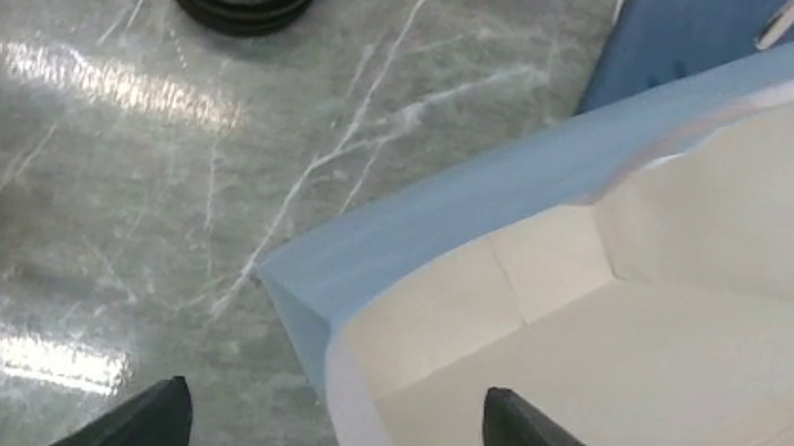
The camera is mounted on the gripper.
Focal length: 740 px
Relative to the end effector, the paper bag seen at (x=713, y=271) falls on the right.
The distance between the lens and the paper bag seen at (x=713, y=271) is 0.365 m.
